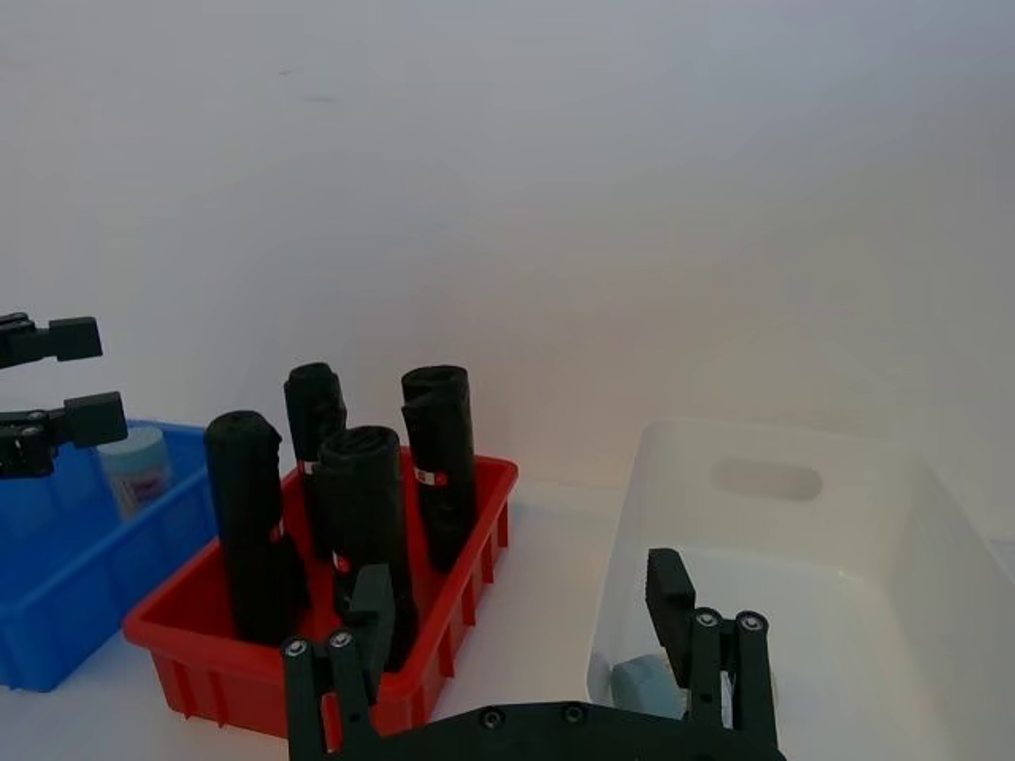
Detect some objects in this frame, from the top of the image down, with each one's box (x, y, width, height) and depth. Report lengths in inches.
- white plastic bin: [588, 420, 427, 341]; 16.0 in
- blue plastic bin: [0, 423, 216, 268]; 15.5 in
- light blue lid jar: [97, 426, 74, 92]; 20.4 in
- red plastic basket: [124, 449, 393, 288]; 15.1 in

